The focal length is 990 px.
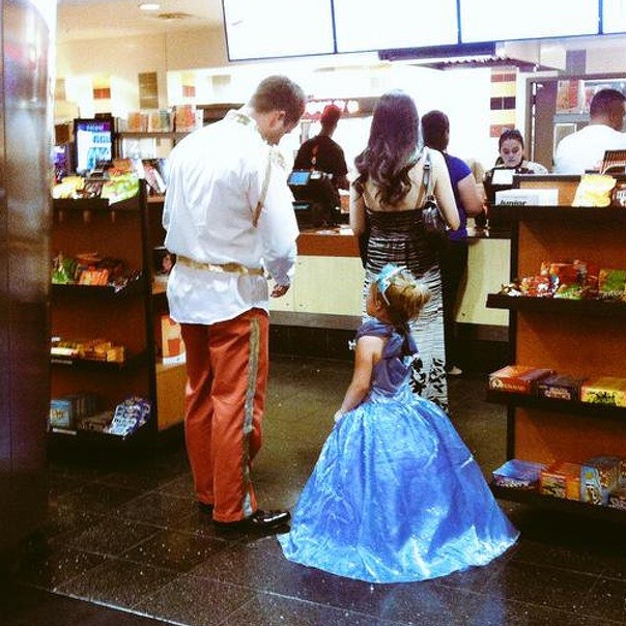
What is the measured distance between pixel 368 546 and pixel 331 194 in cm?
452

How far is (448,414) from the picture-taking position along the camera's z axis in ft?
19.4

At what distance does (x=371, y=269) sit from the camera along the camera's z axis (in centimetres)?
516

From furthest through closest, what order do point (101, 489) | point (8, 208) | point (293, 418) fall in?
point (293, 418) → point (101, 489) → point (8, 208)

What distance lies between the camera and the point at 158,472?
5.07 m

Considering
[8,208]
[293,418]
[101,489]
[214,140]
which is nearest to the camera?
[8,208]

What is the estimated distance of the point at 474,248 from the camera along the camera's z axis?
270 inches

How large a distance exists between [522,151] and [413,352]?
167 inches

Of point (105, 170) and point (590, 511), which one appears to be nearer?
point (590, 511)

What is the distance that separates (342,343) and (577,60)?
6.09 m

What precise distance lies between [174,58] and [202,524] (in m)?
9.65

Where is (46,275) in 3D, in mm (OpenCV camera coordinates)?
(-1019, -144, 3747)

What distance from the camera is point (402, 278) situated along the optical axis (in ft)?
13.1

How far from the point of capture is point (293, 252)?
4225 mm

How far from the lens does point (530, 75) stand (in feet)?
36.8

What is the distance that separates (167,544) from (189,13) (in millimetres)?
8517

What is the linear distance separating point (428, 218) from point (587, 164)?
184 cm

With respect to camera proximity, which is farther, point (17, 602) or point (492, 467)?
point (492, 467)

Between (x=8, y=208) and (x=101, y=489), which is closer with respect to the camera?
(x=8, y=208)

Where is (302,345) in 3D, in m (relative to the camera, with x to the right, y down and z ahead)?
(-0.09, 0.26, 7.77)

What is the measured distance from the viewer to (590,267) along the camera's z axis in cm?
399

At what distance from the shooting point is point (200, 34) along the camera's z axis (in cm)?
1256

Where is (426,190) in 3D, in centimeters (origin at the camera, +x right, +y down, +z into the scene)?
(57, -61, 495)
